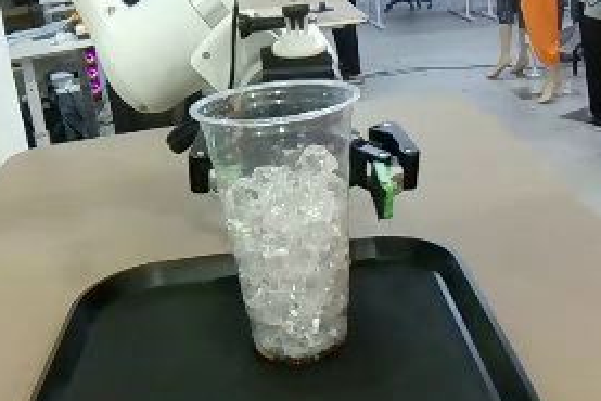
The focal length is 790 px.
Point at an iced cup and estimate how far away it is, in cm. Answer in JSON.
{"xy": [276, 135], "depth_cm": 38.7}
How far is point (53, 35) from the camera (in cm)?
320.7
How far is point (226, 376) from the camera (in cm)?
42.1
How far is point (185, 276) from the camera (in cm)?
54.3
